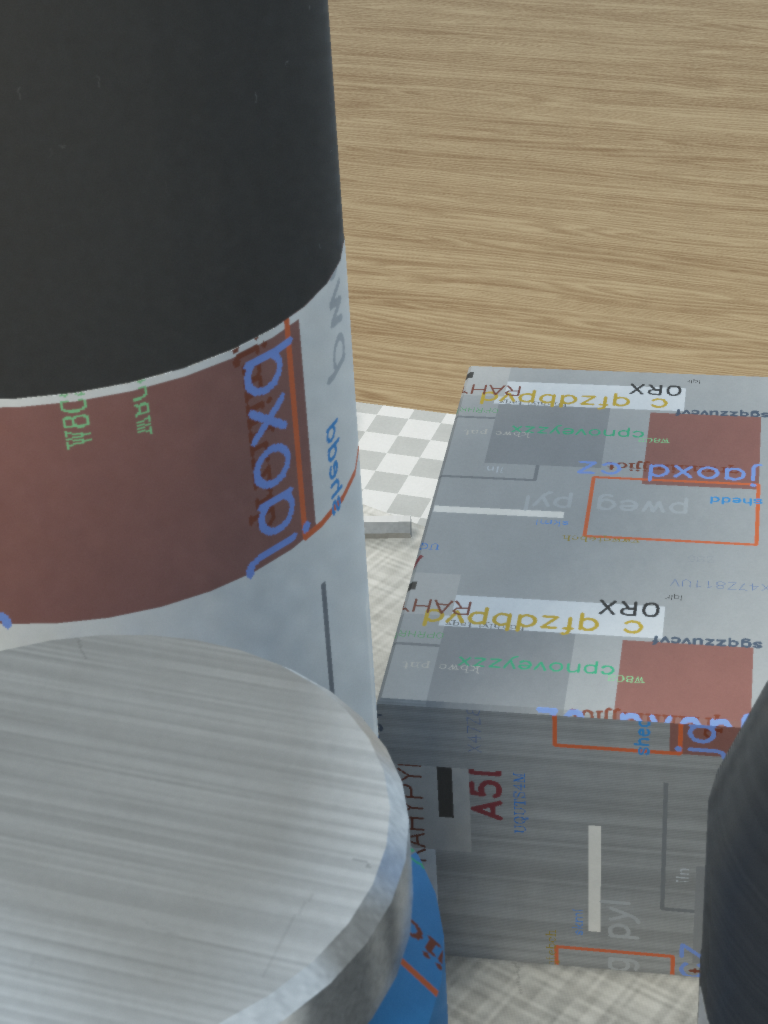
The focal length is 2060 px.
When the spot at pixel (x=300, y=669) and the spot at pixel (x=122, y=238) are compared by distance to the camera, the closer is the spot at pixel (x=122, y=238).
The Euclidean distance from the spot at pixel (x=746, y=775) to the spot at pixel (x=598, y=432) measures 22.9 centimetres.
Measured from the camera, the spot at pixel (x=741, y=487) is 41.8 centimetres away.
The spot at pixel (x=741, y=487) and the spot at pixel (x=649, y=71) sit about 244.7 centimetres from each other.
The Euclidean distance from the spot at pixel (x=300, y=669) to the spot at pixel (x=122, y=238) measures 8.3 centimetres.
